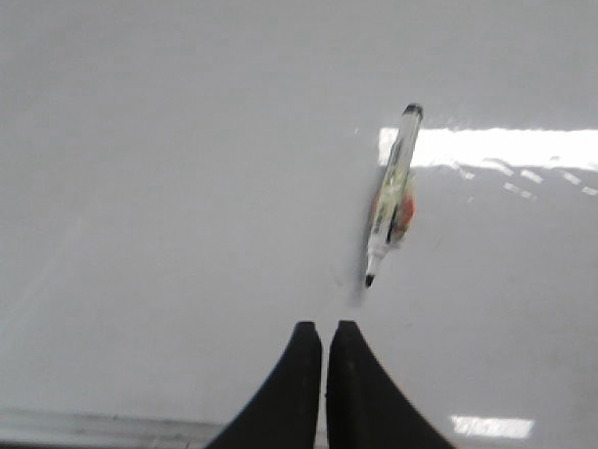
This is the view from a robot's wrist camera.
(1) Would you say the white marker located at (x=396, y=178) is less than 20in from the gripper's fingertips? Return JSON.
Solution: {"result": true}
